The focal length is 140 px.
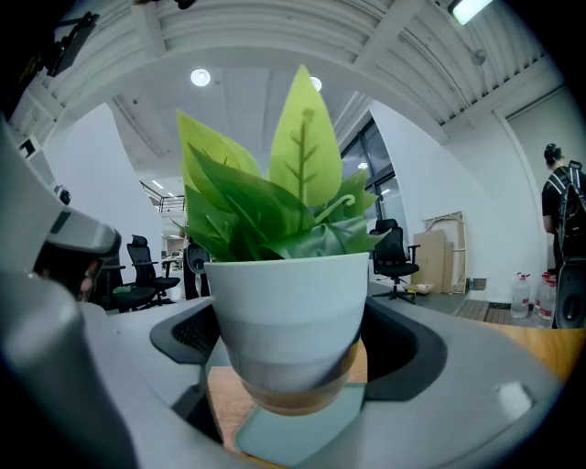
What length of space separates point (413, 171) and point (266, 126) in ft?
16.665

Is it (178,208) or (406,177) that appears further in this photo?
(178,208)

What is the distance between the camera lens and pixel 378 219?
3.437 m

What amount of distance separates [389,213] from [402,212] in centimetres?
40.4

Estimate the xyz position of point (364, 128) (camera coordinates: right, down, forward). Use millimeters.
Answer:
(2282, -3269, 3476)

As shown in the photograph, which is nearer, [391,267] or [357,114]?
[391,267]

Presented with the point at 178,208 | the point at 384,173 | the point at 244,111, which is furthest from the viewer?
the point at 178,208

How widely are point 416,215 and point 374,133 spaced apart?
2.798 metres

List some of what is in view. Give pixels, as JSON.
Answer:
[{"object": "tray", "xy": [294, 442]}]

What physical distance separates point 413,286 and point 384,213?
213.3cm

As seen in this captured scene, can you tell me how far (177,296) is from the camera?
6.679 ft

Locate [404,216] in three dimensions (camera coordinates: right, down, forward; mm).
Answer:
(2566, -352, 2665)

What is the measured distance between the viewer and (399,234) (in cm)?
178.9

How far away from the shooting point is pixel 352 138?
3.980m

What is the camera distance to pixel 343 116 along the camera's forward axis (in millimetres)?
3306

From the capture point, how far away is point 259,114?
157.01 inches

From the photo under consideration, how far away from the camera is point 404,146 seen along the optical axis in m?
2.129

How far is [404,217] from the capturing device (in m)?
2.665
